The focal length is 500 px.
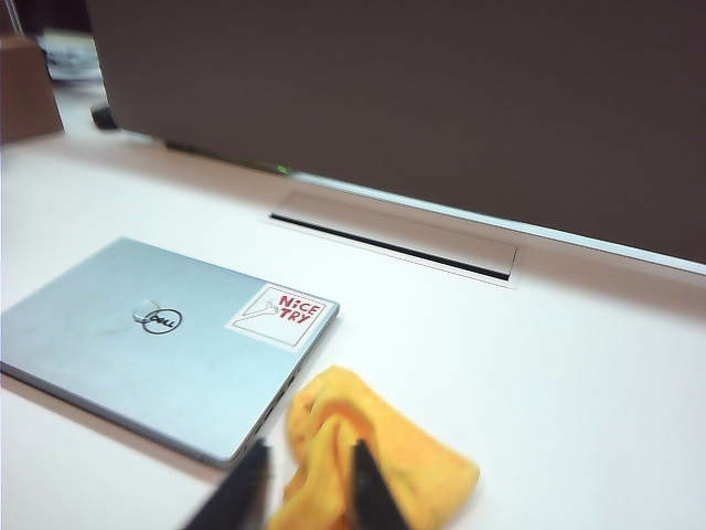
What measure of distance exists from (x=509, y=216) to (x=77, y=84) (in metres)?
1.127

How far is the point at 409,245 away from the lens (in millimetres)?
732

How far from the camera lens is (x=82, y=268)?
0.617m

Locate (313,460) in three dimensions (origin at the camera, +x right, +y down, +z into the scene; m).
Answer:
(-0.034, 0.148, 0.376)

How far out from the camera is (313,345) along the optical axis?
0.540 meters

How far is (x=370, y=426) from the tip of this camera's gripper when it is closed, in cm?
37.4

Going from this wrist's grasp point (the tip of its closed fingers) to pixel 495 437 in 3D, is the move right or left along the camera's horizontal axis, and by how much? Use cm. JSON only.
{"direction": "right", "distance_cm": 13.7}

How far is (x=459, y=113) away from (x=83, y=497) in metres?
0.613

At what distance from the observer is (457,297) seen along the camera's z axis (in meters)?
0.641

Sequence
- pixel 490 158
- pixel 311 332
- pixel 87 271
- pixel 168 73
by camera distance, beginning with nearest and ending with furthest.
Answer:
pixel 311 332 < pixel 87 271 < pixel 490 158 < pixel 168 73

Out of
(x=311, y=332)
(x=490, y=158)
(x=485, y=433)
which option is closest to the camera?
(x=485, y=433)

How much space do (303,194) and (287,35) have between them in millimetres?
243

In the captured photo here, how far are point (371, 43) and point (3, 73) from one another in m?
0.670

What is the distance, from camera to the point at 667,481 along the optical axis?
0.445 m

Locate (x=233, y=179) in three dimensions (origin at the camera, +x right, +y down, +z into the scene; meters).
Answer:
(-0.221, -0.147, 0.880)

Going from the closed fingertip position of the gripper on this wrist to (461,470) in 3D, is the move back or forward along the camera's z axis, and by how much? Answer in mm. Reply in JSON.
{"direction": "forward", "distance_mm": 321}

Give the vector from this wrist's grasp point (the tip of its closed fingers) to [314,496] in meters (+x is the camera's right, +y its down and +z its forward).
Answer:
(-0.023, 0.132, 0.270)

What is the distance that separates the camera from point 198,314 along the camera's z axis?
22.08 inches

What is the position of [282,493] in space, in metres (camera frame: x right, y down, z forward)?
(-0.064, 0.192, 0.421)

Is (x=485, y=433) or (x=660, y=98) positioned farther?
(x=660, y=98)

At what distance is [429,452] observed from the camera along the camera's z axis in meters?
0.431

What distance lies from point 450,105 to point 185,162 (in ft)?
1.647

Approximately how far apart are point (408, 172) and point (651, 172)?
0.329m

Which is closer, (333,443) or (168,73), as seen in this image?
(333,443)

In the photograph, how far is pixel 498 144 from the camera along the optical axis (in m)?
0.704

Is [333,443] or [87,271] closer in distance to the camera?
[333,443]

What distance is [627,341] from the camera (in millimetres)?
589
